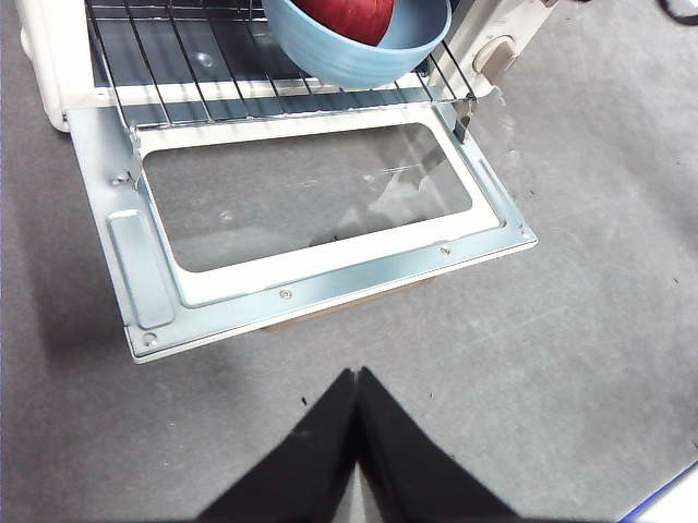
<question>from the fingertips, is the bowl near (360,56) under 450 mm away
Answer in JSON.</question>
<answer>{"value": true}</answer>
